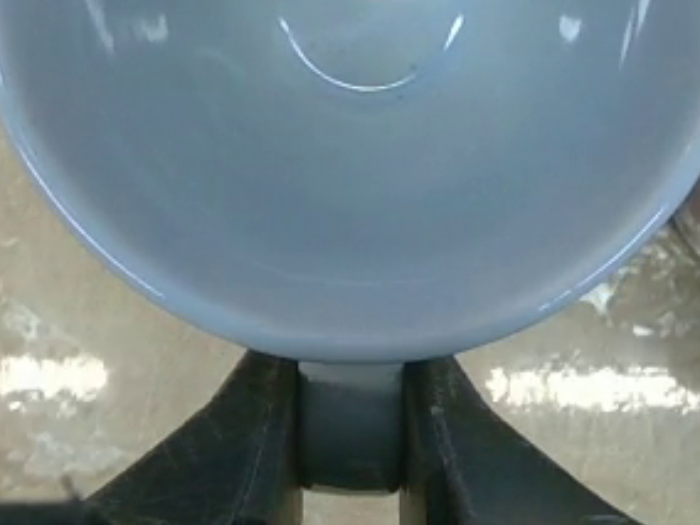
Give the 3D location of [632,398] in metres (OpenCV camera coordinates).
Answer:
(0.066, 0.031, 0.225)

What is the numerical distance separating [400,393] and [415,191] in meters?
0.029

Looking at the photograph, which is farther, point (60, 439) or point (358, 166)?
point (60, 439)

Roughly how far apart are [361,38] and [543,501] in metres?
0.091

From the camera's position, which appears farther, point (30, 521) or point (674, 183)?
point (674, 183)

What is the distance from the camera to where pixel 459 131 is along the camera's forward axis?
0.458ft

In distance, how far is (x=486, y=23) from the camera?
0.476 feet

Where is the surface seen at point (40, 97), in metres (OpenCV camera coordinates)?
(-0.034, -0.018, 0.108)

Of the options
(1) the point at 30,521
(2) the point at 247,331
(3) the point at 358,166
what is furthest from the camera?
(3) the point at 358,166

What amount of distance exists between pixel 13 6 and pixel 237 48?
40mm

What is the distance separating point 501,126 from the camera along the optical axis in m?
0.137

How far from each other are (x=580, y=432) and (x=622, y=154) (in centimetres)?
12.1

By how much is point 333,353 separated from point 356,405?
15 millimetres

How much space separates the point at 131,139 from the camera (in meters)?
0.118

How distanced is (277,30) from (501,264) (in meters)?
0.053

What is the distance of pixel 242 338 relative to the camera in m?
0.112

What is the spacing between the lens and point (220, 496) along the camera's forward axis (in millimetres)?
83

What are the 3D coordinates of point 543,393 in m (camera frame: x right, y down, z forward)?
(0.045, 0.030, 0.225)

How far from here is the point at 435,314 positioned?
4.62 inches

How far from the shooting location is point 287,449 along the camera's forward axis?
0.328ft

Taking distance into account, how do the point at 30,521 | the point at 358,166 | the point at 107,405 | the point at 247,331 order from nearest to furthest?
1. the point at 30,521
2. the point at 247,331
3. the point at 358,166
4. the point at 107,405

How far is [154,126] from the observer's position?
121 mm

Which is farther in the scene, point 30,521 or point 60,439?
point 60,439
